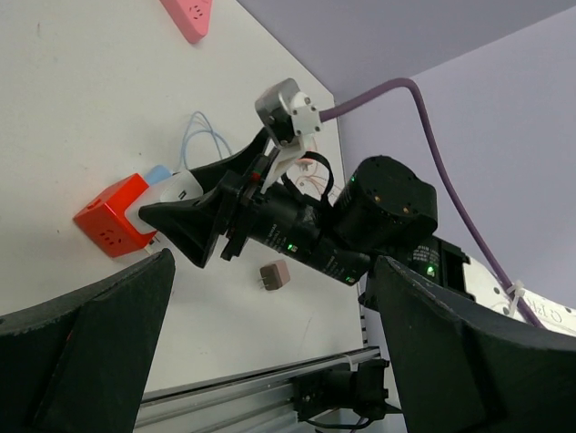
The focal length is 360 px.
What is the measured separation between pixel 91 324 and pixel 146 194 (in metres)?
0.287

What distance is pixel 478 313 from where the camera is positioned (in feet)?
0.284

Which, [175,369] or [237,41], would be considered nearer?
[175,369]

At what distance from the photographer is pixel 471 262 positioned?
343 millimetres

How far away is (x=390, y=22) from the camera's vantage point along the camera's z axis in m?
0.793

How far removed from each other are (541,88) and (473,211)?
308 millimetres

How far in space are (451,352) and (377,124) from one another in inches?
40.19

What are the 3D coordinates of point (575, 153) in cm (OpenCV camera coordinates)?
(60.1, -13.1, 73.7)

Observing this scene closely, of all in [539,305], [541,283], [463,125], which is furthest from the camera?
[463,125]

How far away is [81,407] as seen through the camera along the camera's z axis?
84 mm

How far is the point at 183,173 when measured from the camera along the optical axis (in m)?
0.364

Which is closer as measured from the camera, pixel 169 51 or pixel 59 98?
pixel 59 98

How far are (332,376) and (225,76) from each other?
1.850ft

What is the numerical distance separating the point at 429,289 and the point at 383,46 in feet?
2.924

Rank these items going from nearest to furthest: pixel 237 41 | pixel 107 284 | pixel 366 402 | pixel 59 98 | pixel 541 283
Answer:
pixel 107 284, pixel 59 98, pixel 366 402, pixel 237 41, pixel 541 283

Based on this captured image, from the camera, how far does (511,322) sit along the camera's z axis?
0.080 m

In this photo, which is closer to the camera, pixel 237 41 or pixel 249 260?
pixel 249 260

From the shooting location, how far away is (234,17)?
2.261ft

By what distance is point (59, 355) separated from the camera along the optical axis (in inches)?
2.98

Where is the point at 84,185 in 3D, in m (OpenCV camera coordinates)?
(-0.221, -0.034, 0.383)

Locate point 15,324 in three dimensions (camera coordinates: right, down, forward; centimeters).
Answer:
(-5.7, 2.2, 7.3)

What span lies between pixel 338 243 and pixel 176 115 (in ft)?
1.126

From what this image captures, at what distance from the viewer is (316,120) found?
0.829 feet
